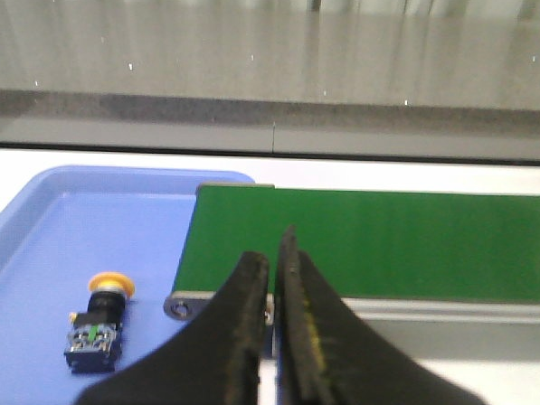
Query: In this picture, how far from the camera is the spot at pixel (x=193, y=199)?
(A) 330 mm (B) 540 mm
Result: (B) 540 mm
Query: If I'm looking through this camera, how far away is the spot at pixel (x=411, y=271)?
(A) 768 mm (B) 246 mm (C) 526 mm (D) 360 mm
Result: (D) 360 mm
Query: Can you see whether the spot at pixel (x=39, y=146) or the spot at pixel (x=360, y=361) is farther from the camera?
(A) the spot at pixel (x=360, y=361) (B) the spot at pixel (x=39, y=146)
Result: (B) the spot at pixel (x=39, y=146)
Query: What depth does the camera see the spot at pixel (x=430, y=252) at?
(A) 178 mm (B) 807 mm (C) 379 mm (D) 83 mm
Result: (C) 379 mm
Query: closest to cam between the spot at pixel (x=308, y=390) and the spot at pixel (x=326, y=95)?
(A) the spot at pixel (x=308, y=390) (B) the spot at pixel (x=326, y=95)
Result: (A) the spot at pixel (x=308, y=390)
Query: How far from the spot at pixel (x=411, y=271) is the spot at pixel (x=39, y=146)?
(A) 363 mm (B) 531 mm (C) 1141 mm (D) 779 mm
Result: (B) 531 mm
